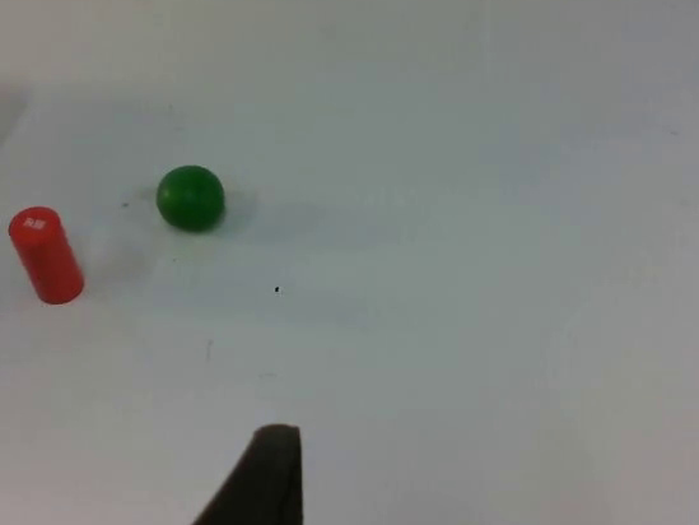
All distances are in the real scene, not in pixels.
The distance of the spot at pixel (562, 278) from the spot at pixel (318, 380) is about 17.6 cm.
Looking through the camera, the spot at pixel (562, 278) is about 51.1 cm away.
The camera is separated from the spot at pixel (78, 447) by 42.5 cm.
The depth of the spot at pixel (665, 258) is 52.4 cm.
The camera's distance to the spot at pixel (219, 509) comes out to 8.9 cm.
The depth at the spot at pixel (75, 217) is 53.8 cm.
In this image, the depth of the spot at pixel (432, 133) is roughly 60.3 cm.
